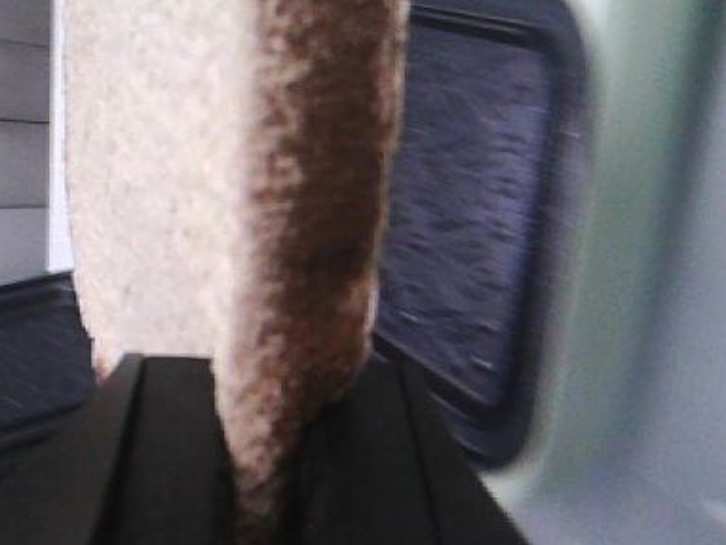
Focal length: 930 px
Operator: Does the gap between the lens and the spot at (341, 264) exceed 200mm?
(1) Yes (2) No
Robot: 2
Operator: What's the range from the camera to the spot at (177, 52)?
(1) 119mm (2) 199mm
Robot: 1
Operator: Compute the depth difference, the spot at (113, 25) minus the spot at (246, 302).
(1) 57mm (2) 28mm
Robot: 1
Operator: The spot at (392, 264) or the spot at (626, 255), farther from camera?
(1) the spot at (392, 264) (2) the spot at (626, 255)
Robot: 1
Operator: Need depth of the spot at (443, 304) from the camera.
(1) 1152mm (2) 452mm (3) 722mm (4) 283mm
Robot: 4
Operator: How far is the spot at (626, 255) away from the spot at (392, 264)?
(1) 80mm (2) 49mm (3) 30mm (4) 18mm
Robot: 1
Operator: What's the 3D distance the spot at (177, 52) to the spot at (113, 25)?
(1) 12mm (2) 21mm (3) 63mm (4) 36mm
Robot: 4
